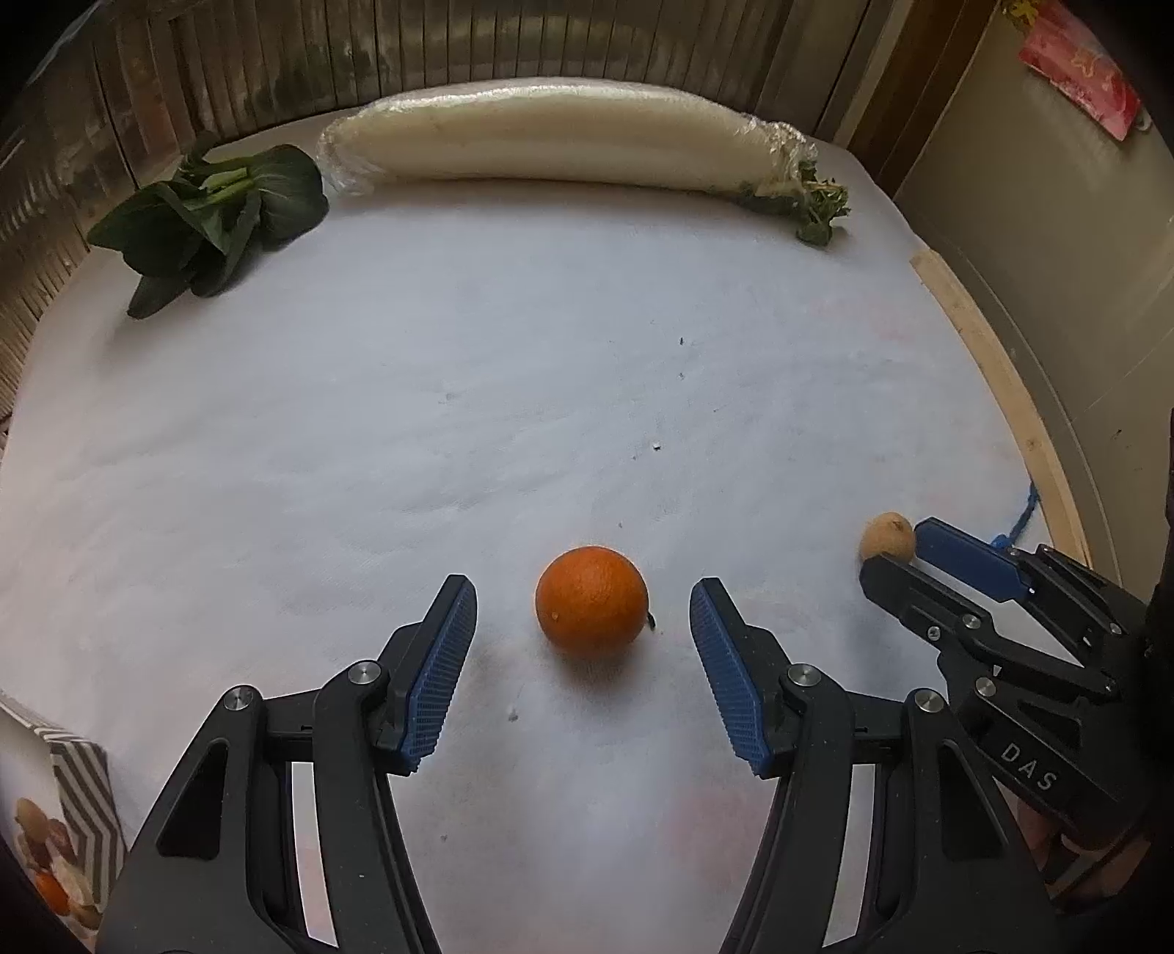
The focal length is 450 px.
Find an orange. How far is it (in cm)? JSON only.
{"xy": [592, 597], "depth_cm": 11.3}
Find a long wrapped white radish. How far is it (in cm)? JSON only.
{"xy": [557, 139], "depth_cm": 19.9}
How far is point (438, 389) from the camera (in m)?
0.17
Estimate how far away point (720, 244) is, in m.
0.23
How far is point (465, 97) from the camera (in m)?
0.18
